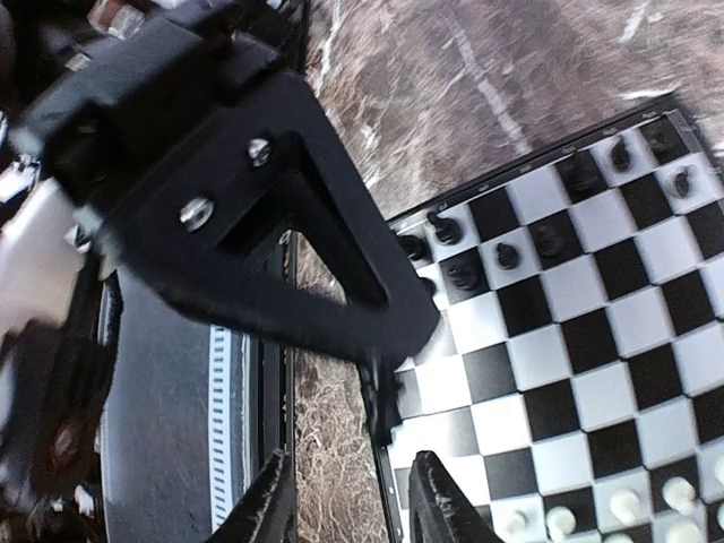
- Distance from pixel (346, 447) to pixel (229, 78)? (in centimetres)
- 27.0 centimetres
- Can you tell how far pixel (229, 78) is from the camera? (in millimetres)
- 85 millimetres
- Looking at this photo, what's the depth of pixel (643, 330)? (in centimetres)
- 16.9 centimetres
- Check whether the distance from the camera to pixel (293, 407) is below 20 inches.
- Yes
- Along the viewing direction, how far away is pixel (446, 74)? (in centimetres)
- 30.0 centimetres
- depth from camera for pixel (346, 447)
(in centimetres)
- 28.1 centimetres
